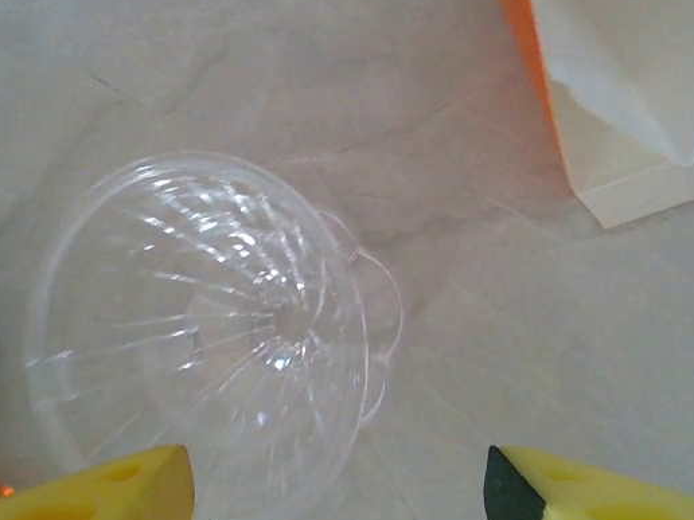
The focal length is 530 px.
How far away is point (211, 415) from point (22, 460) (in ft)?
0.380

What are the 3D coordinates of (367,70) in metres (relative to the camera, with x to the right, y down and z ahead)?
(0.008, -0.076, 0.214)

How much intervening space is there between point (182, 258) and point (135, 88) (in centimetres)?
8.5

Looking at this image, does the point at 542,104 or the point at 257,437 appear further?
the point at 257,437

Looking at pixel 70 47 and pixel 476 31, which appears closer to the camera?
pixel 476 31

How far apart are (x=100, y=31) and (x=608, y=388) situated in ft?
0.892

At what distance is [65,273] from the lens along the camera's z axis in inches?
10.07

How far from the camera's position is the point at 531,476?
0.076 metres

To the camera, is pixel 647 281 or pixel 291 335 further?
pixel 291 335

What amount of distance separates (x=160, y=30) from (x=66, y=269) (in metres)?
0.123

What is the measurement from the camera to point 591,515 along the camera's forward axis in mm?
67

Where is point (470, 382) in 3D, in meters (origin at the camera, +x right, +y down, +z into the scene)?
(0.046, 0.046, 0.198)

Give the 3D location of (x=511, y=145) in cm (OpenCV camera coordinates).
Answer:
(6.0, -4.2, 19.7)

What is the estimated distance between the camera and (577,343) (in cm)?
18.8

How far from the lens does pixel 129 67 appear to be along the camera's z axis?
0.248 metres

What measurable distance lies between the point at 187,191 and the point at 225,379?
0.280 feet

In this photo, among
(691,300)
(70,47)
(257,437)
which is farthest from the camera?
(70,47)

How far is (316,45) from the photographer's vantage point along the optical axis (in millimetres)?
221

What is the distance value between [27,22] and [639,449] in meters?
0.337

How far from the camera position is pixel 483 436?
196 millimetres

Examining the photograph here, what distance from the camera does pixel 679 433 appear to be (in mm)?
178

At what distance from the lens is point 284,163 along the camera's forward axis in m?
0.223

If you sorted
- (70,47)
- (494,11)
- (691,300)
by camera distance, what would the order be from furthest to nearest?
(70,47)
(494,11)
(691,300)
